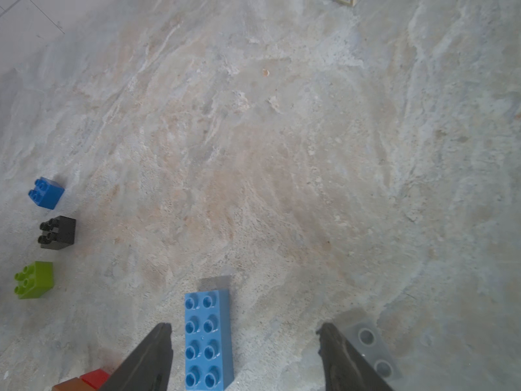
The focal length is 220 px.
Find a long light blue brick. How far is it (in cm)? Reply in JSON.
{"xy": [207, 338], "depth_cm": 16.7}
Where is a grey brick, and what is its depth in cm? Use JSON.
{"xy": [373, 349], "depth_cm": 13.1}
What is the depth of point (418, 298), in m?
0.143
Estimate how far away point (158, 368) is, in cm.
7.8
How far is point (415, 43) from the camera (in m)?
0.190
